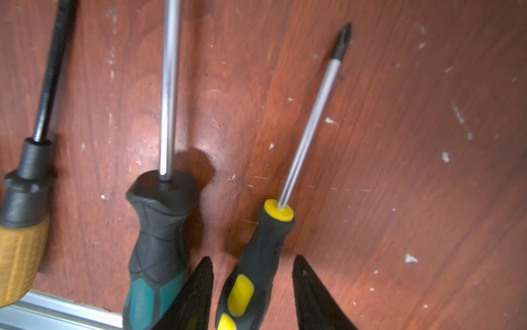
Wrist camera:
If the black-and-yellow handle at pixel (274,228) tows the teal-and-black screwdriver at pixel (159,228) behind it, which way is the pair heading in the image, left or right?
right
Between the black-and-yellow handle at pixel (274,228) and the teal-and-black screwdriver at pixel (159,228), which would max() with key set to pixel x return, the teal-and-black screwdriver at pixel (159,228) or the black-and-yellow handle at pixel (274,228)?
the black-and-yellow handle
